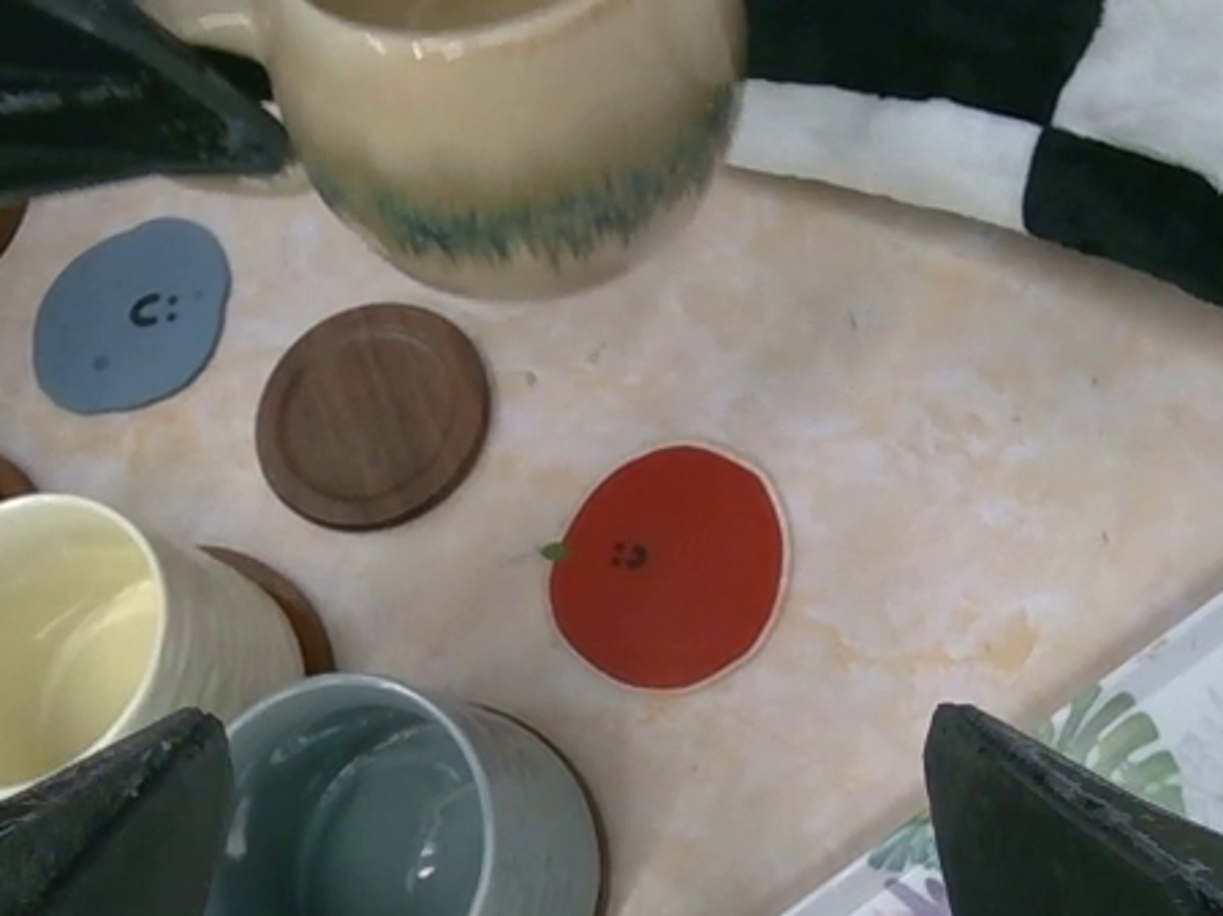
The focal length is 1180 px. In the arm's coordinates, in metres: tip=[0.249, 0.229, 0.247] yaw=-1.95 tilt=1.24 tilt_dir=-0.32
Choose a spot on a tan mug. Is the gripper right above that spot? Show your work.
Tan mug: pixel (498, 44)
Where the gripper would land: (726, 899)
Error right in the picture ≈ -0.015 m
Error up in the picture ≈ 0.120 m
Picture right, in the arm's axes = (cos(yaw), sin(yaw)) = (cos(-1.95), sin(-1.95)) = (-0.370, -0.929)
Picture up, in the arm's axes = (-sin(yaw), cos(yaw)) = (0.929, -0.370)
Move = error right × picture right + error up × picture up = -0.015 × (-0.370, -0.929) + 0.120 × (0.929, -0.370) = (0.117, -0.030) m
Target = tip + move = (0.249, 0.229) + (0.117, -0.030) = (0.366, 0.199) m
Length of the move = √(0.117² + (-0.030)²) = 0.121 m
Lined up (within 0.02 m)? 0.121 ≥ 0.02, so no
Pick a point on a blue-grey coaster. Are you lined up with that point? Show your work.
Blue-grey coaster: pixel (137, 300)
Where the gripper would land: (726, 899)
Error right in the picture ≈ -0.226 m
Error up in the picture ≈ 0.236 m
Picture right, in the arm's axes = (cos(yaw), sin(yaw)) = (cos(-1.95), sin(-1.95)) = (-0.370, -0.929)
Picture up, in the arm's axes = (-sin(yaw), cos(yaw)) = (0.929, -0.370)
Move = error right × picture right + error up × picture up = -0.226 × (-0.370, -0.929) + 0.236 × (0.929, -0.370) = (0.303, 0.123) m
Target = tip + move = (0.249, 0.229) + (0.303, 0.123) = (0.552, 0.352) m
Length of the move = √(0.303² + 0.123²) = 0.327 m
Lined up (within 0.02 m)? 0.327 ≥ 0.02, so no
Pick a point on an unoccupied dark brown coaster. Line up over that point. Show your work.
Unoccupied dark brown coaster: pixel (379, 398)
Where the gripper would land: (726, 899)
Error right in the picture ≈ -0.120 m
Error up in the picture ≈ 0.178 m
Picture right, in the arm's axes = (cos(yaw), sin(yaw)) = (cos(-1.95), sin(-1.95)) = (-0.370, -0.929)
Picture up, in the arm's axes = (-sin(yaw), cos(yaw)) = (0.929, -0.370)
Move = error right × picture right + error up × picture up = -0.120 × (-0.370, -0.929) + 0.178 × (0.929, -0.370) = (0.210, 0.046) m
Target = tip + move = (0.249, 0.229) + (0.210, 0.046) = (0.459, 0.275) m
Length of the move = √(0.210² + 0.046²) = 0.215 m
Lined up to begin with (within 0.02 m)? 0.215 ≥ 0.02, so no
